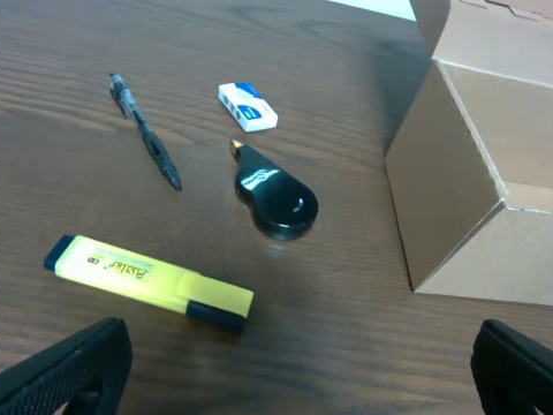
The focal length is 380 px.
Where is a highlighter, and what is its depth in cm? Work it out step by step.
Position in the image: (86, 261)
Endpoints: (51, 250), (248, 312)
Size in the image = sqrt((248 - 51)^2 + (312 - 250)^2) = 207 px
Actual size: about 11.5 cm
Depth = focal length * actual size / size in the image = 380 * 11.5 / 207 = 21.1 cm
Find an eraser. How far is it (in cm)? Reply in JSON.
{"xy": [256, 117], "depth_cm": 31.3}
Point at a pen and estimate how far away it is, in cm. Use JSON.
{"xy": [120, 92], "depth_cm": 30.6}
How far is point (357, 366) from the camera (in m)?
0.217
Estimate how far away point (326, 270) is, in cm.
25.3
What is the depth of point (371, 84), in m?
0.418
